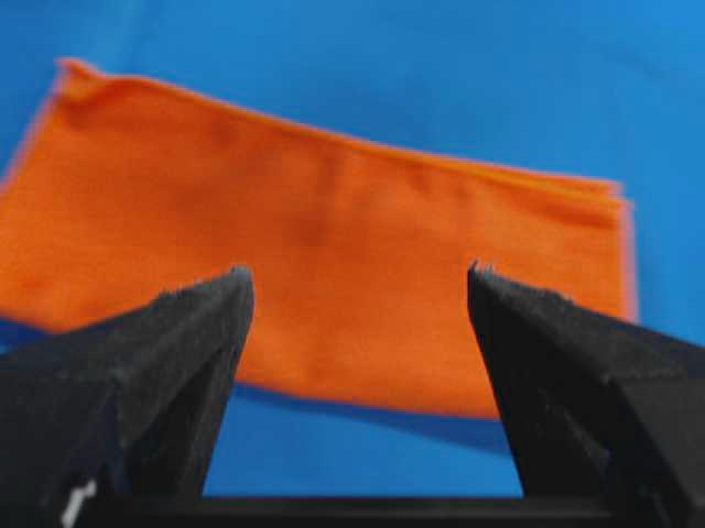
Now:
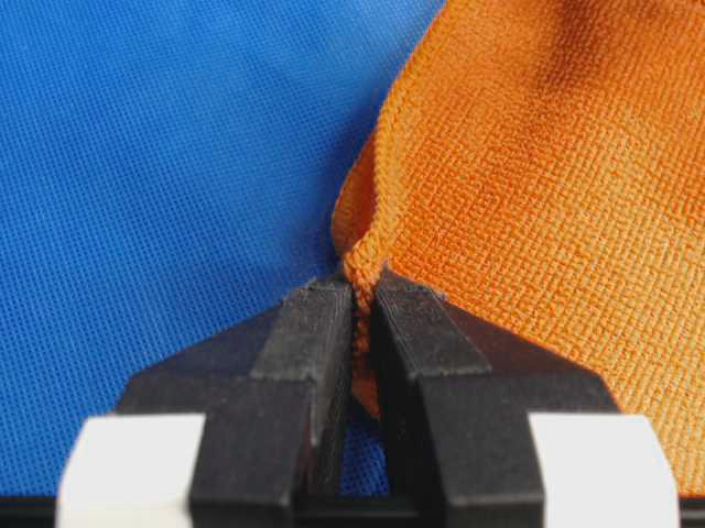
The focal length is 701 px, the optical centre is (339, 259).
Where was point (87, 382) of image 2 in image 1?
out of view
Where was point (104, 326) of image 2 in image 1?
out of view
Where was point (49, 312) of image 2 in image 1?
out of view
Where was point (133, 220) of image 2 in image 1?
out of view
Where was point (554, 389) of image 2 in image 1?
out of view
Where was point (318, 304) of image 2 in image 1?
on the gripper
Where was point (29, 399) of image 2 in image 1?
out of view
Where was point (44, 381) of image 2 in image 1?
out of view
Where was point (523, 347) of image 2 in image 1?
on the gripper
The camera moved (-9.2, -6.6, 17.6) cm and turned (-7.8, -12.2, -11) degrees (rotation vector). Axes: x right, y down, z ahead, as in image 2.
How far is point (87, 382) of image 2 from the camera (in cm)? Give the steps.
In image 1: out of view, so can't triangulate
Depth by eye ≈ 15.5 cm
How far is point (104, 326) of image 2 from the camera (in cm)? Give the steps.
In image 1: out of view, so can't triangulate
Depth by eye ≈ 16.0 cm
